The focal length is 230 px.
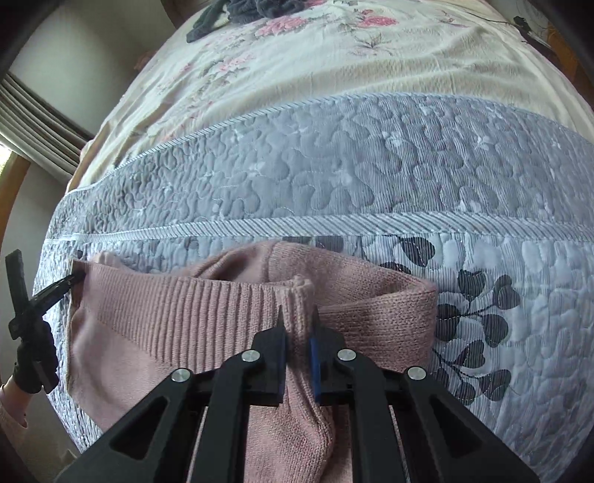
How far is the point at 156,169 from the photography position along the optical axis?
30.9 centimetres

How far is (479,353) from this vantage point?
0.10m

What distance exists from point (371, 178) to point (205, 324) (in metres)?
0.17

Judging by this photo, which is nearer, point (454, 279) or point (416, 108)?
point (454, 279)

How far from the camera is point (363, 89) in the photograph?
0.675ft

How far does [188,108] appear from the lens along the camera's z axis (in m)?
0.32

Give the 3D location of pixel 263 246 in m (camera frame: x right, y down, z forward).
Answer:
(-0.026, -0.005, 0.173)

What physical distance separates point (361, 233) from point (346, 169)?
6.0 centimetres

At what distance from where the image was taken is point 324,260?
0.15 metres

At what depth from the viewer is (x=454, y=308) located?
11.4 centimetres

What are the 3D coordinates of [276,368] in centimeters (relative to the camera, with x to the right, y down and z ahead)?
(-0.7, 4.1, 7.4)

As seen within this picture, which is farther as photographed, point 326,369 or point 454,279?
point 454,279

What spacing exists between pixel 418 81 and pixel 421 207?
0.18m

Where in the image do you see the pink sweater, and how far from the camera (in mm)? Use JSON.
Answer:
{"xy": [167, 320], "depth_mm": 160}

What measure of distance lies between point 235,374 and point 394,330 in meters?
0.07

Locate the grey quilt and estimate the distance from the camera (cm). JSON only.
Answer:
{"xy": [334, 167], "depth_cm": 18.4}

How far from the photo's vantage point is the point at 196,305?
0.506 ft

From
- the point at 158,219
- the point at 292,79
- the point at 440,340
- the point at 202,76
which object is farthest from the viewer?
the point at 202,76

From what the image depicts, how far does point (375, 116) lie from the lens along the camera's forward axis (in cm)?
18.4
